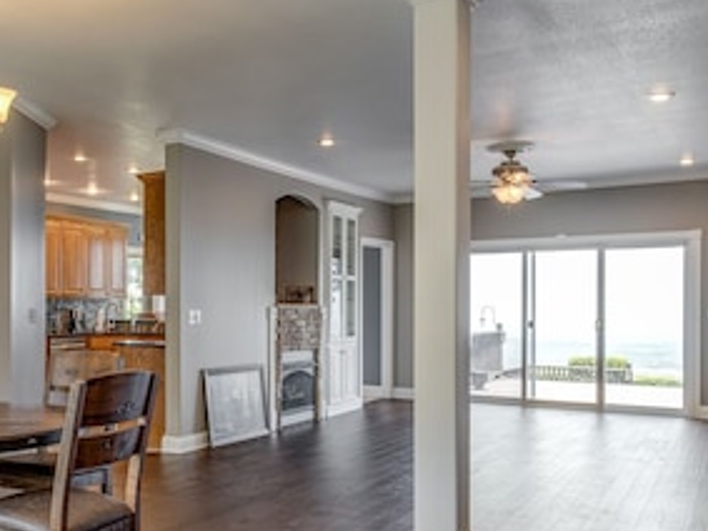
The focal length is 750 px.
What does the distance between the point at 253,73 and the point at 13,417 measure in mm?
2700

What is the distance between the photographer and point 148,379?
258 cm

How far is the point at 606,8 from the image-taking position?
12.9 feet

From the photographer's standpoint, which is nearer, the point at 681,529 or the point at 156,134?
the point at 681,529

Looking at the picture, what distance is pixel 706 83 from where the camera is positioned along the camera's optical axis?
209 inches

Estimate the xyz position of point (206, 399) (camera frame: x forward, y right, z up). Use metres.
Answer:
(6.15, -1.27, -1.14)

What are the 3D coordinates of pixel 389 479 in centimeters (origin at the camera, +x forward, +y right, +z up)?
(509, 21, -146)

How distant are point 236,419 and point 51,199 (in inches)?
177

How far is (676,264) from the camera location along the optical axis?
28.9 ft

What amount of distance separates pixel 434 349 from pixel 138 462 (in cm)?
137

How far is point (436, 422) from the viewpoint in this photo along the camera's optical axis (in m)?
3.28

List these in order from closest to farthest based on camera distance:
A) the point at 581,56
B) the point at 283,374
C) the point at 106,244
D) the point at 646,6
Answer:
the point at 646,6 → the point at 581,56 → the point at 283,374 → the point at 106,244

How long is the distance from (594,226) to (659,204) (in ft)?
2.20

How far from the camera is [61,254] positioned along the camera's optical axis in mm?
8709

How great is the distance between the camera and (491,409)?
8.82m

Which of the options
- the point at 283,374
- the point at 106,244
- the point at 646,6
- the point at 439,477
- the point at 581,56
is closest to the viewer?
the point at 439,477

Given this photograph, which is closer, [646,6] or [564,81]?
[646,6]

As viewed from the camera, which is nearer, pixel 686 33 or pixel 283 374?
pixel 686 33

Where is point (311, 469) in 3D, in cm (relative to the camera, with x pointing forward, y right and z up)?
(536, -33, -149)

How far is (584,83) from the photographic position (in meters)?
5.19

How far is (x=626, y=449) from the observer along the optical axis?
6494mm

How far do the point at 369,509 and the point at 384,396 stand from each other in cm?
534

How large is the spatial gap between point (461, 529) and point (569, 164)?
5377 millimetres
